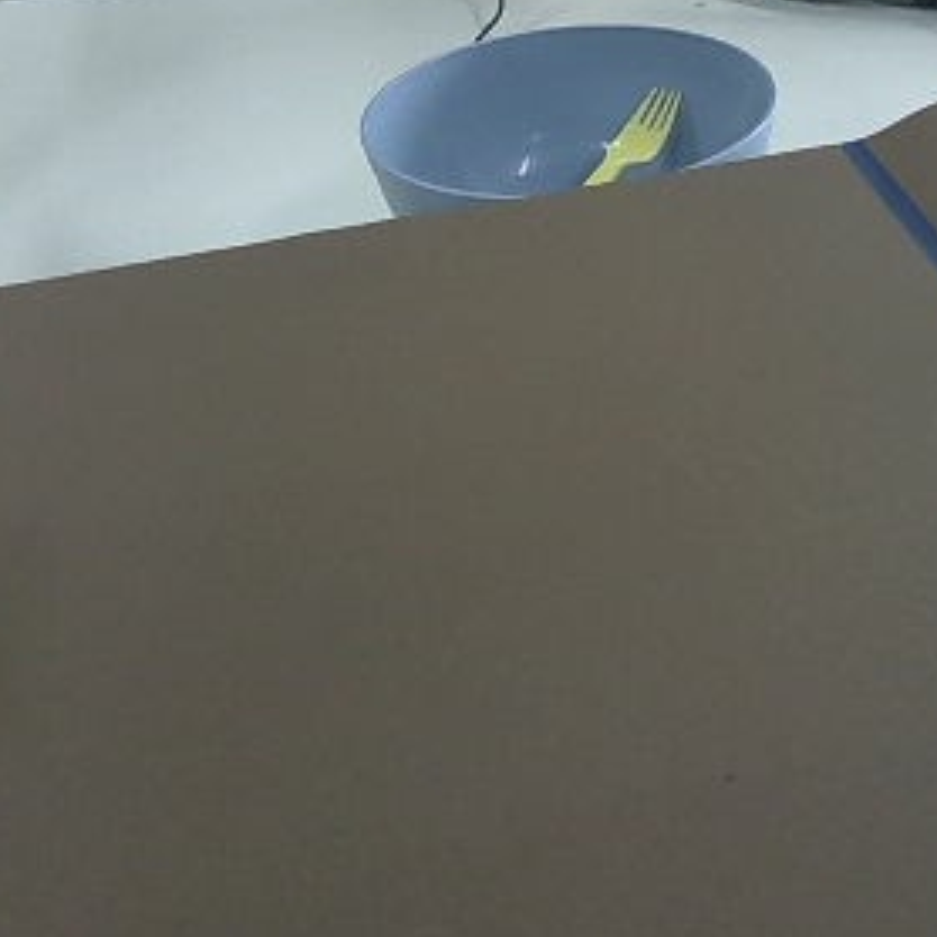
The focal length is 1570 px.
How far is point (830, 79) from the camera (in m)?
0.966
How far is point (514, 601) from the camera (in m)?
0.435
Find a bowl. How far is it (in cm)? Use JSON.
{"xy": [497, 123], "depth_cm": 79.4}
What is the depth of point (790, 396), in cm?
51.0
